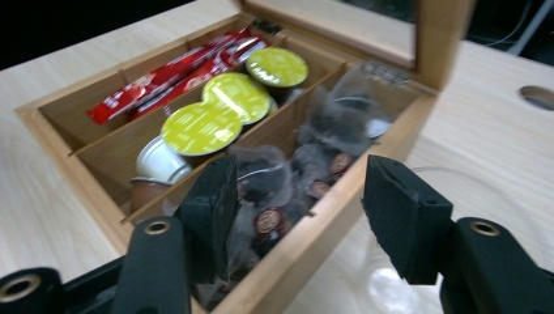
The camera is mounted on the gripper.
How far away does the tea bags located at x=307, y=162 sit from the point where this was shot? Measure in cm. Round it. 22 cm
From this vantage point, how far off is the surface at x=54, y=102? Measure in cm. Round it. 22 cm
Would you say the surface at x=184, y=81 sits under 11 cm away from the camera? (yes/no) no
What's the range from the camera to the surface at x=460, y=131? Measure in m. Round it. 0.30 m
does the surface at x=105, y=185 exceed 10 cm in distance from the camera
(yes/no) yes
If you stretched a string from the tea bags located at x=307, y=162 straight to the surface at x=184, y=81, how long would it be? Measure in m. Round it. 0.12 m
